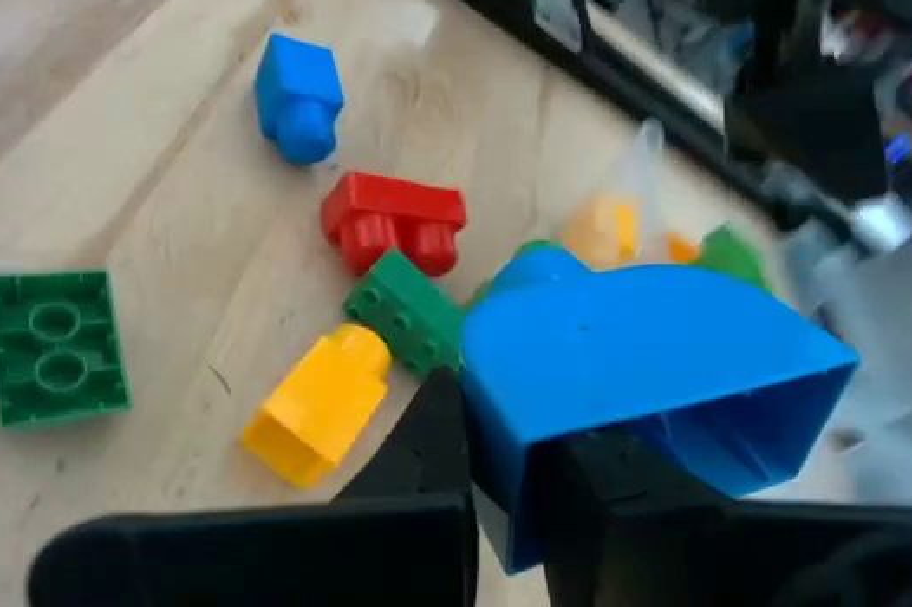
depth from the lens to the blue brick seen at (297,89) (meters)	0.25
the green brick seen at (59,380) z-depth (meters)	0.16
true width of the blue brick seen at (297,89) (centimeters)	4
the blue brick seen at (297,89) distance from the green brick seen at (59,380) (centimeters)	16
